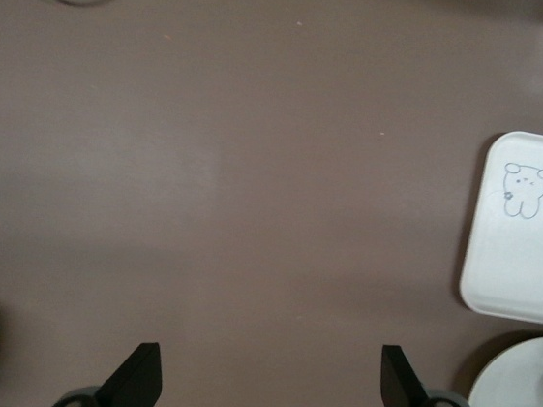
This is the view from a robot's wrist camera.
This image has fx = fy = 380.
The plate at <510, 391> within 1m of the fingers' ends?
yes

The tray at <538, 240> within 0.2m of the fingers' ends?
no

